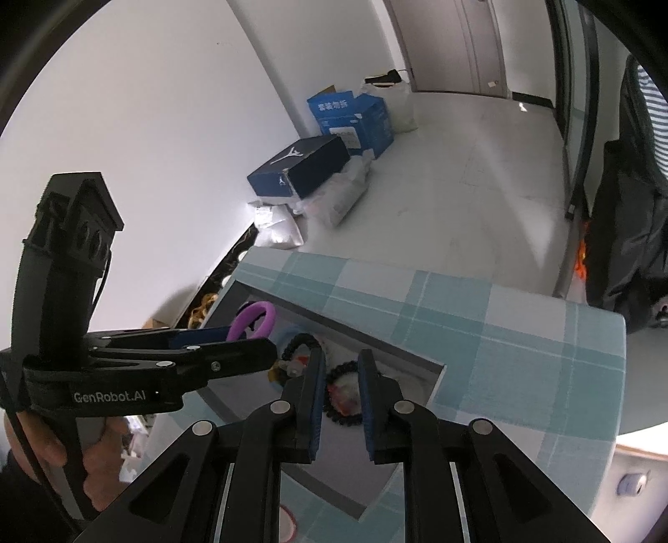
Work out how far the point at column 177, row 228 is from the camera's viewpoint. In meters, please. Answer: 0.783 m
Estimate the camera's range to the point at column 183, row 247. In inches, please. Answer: 32.5 in
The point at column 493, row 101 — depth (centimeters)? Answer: 127.0 cm
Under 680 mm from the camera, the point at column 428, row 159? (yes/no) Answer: No
